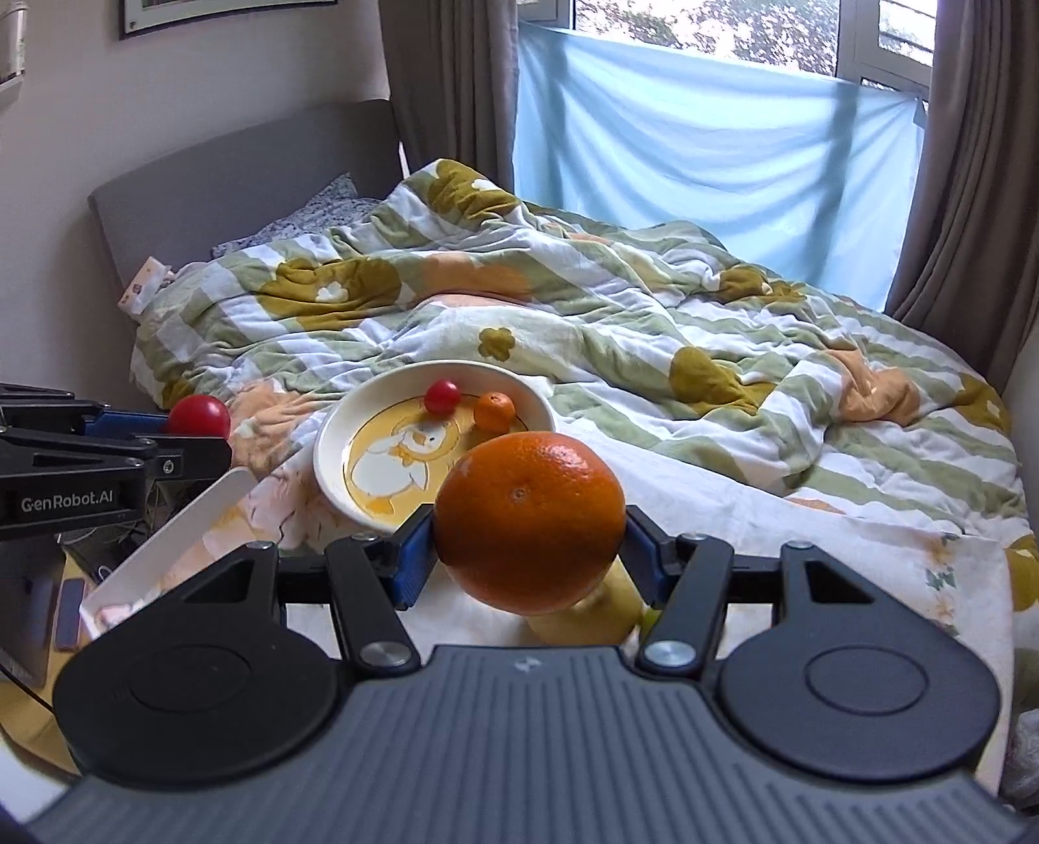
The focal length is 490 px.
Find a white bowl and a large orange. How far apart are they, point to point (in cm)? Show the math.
White bowl: pixel (391, 388), depth ≈ 42.8 cm
Large orange: pixel (528, 514), depth ≈ 11.1 cm
Offset in the image plane ≈ 12.7 cm
Depth offset = 42.8 − 11.1 = 31.7 cm
Total distance = √(offset in the image plane² + depth offset²) = √(12.7² + 31.7²) = 34.1 cm
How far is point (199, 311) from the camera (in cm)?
80.8
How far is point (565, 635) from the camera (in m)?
0.241
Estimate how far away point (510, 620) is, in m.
0.281
